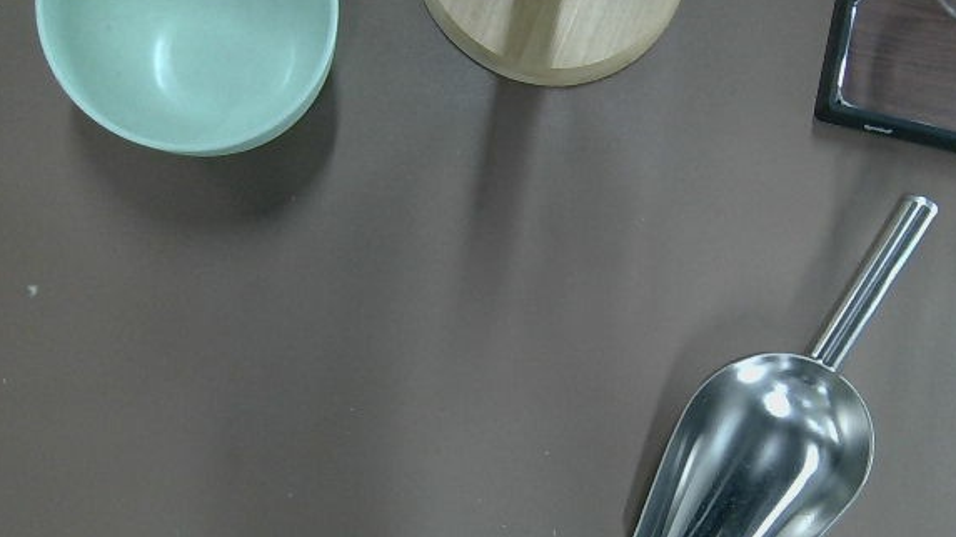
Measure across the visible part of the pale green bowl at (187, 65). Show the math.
Actual span ≈ 12.4 cm
Opposite edges: (50, 66), (329, 66)
Span in pixels = 329 - 50 = 279 px
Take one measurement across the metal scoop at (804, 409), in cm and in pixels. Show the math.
Actual span ≈ 8.3 cm
Opposite edges: (745, 358), (870, 466)
Span in pixels = √((870 - 745)² + (466 - 358)²) = 165 px
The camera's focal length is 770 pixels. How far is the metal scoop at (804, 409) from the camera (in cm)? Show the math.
Depth = focal length · actual span / span in pixels = 770 · 8.3 / 165 = 38.7 cm
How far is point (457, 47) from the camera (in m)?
0.416
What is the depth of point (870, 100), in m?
0.427
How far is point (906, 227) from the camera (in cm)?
38.0
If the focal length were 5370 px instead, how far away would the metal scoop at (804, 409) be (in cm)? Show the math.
Depth = focal length · actual span / span in pixels = 5370 · 8.3 / 165 = 270.1 cm
